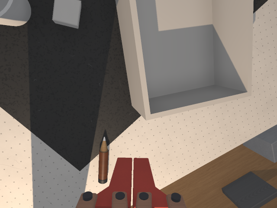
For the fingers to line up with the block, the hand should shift 0.09 m left.
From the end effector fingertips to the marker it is 0.22 m.
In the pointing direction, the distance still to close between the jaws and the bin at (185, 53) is 0.24 m.
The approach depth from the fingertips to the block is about 0.17 m.
